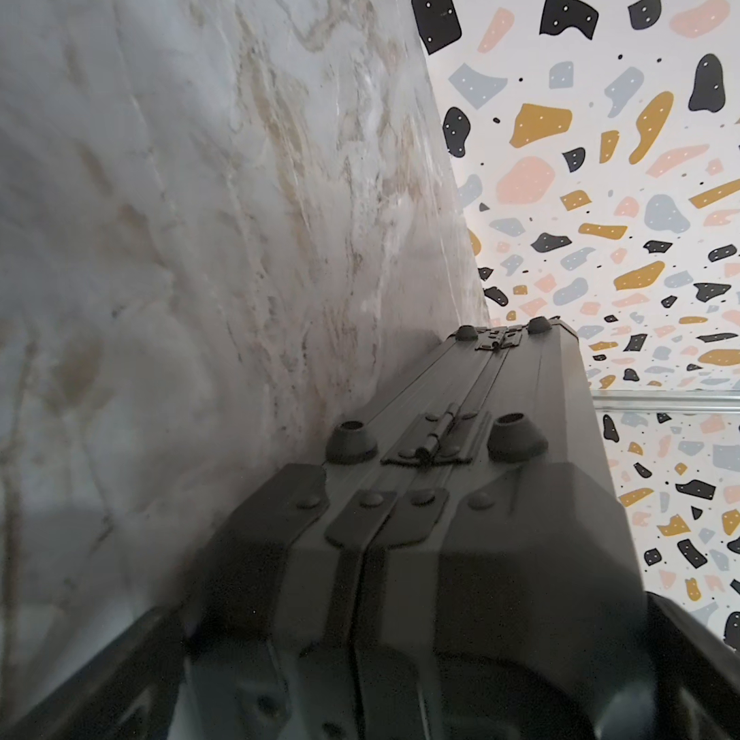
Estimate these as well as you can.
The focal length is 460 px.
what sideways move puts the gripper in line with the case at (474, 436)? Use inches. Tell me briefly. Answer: The off-center distance of the case at (474, 436) from the gripper centerline is 0.8 inches right.
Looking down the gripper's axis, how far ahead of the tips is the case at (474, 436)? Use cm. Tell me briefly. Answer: The axial distance from the jaws to the case at (474, 436) is 5.7 centimetres.
